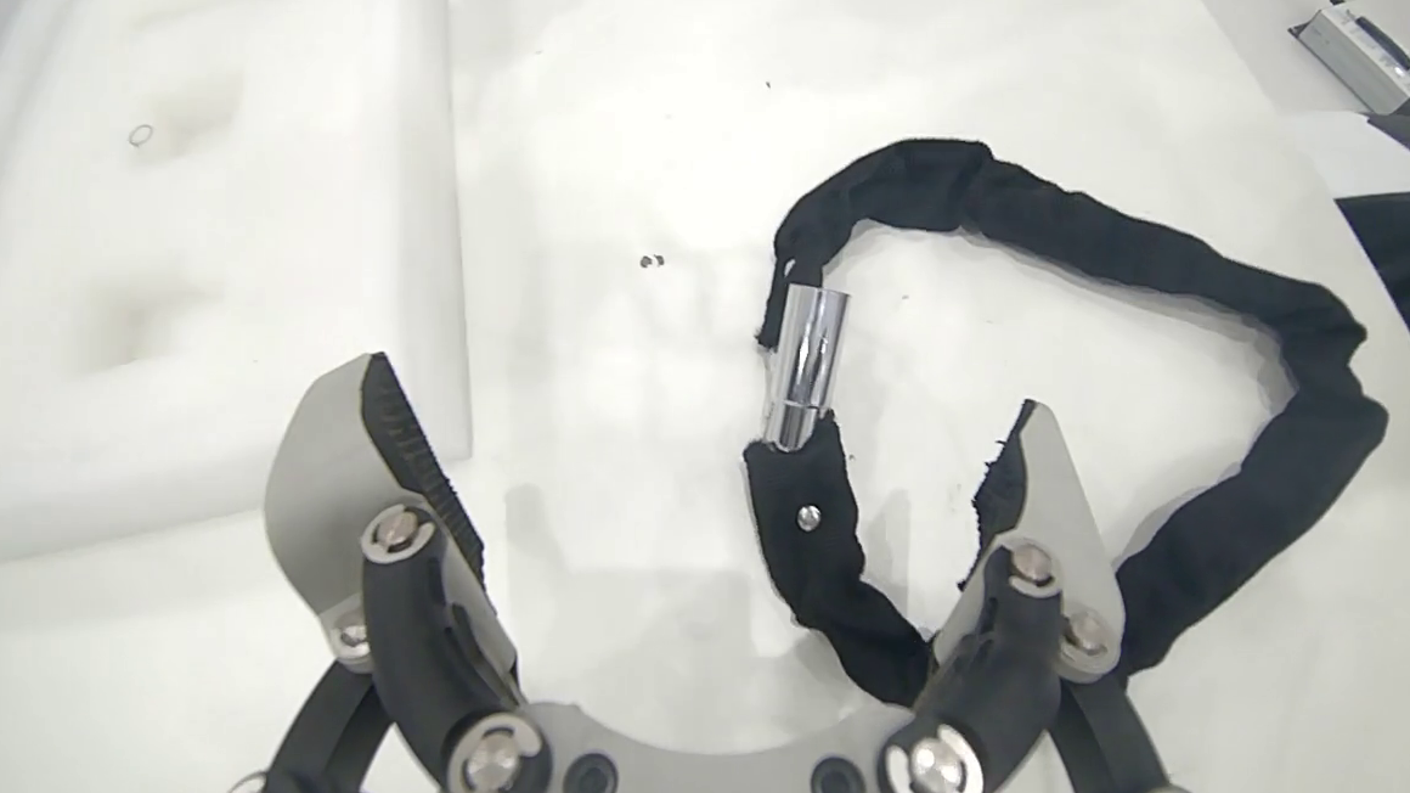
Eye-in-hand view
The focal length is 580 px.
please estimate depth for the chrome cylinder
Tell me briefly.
In this image, the depth of the chrome cylinder is roughly 16.8 centimeters.
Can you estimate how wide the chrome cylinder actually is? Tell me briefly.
A gripper closing on the chrome cylinder needs an opening of about 2.0 centimeters.
